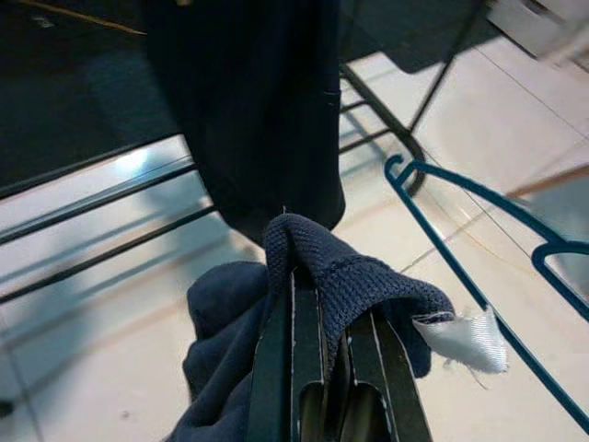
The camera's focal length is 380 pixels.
Report the depth value at the surface at (437, 216). Answer in mm. Reply in plain English.
The depth is 986 millimetres.
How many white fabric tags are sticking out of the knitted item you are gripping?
There is one white tag sticking out of it.
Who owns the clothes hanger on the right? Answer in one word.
Unknown
the depth at the cloth at pixel (351, 277) in mm? Reply in plain English.
Maybe 77 millimetres.
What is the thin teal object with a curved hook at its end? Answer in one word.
Hanger
